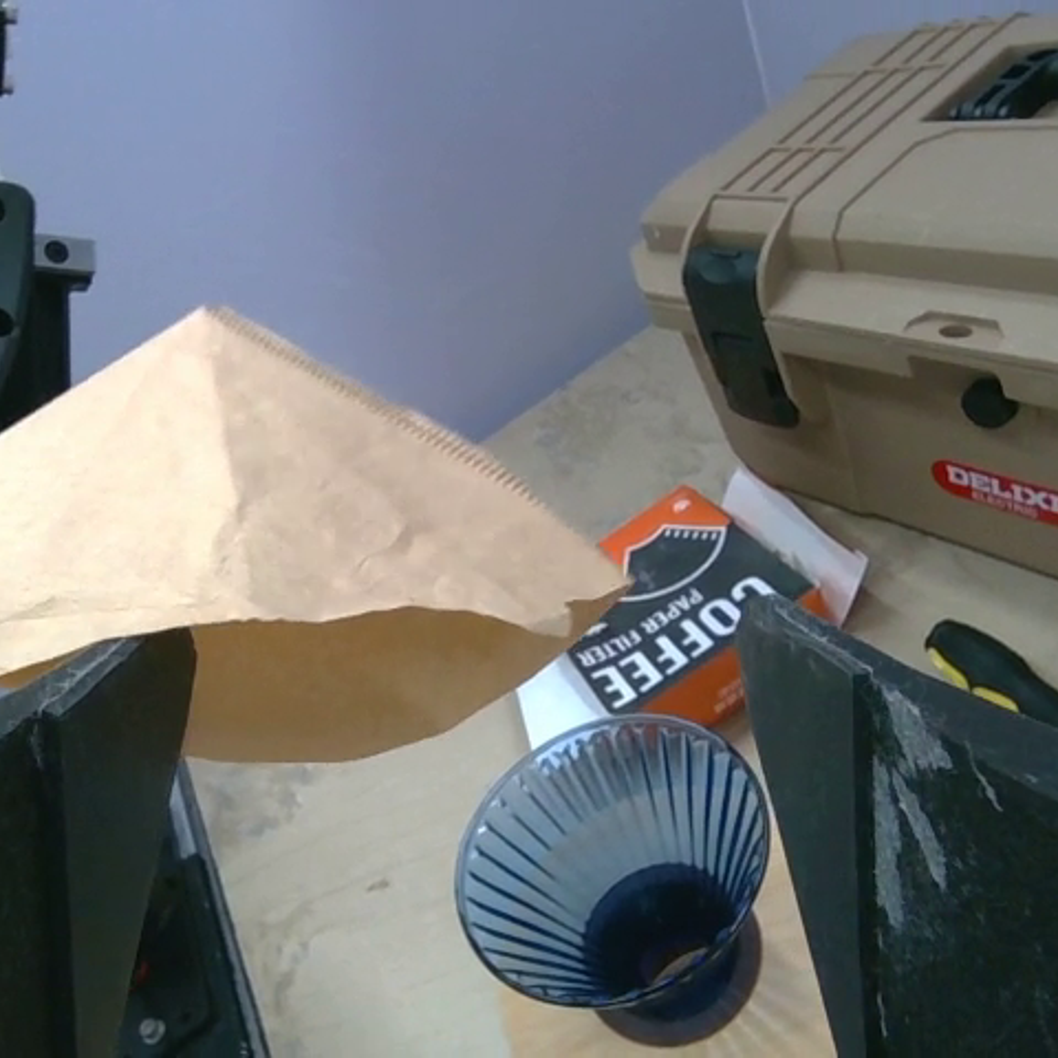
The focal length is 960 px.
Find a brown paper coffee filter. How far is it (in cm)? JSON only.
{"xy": [217, 497], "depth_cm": 15.5}
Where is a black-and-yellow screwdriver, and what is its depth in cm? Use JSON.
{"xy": [981, 666], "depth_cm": 46.4}
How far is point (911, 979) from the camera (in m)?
0.090
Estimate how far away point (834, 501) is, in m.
0.605
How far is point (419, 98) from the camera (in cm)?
74.3
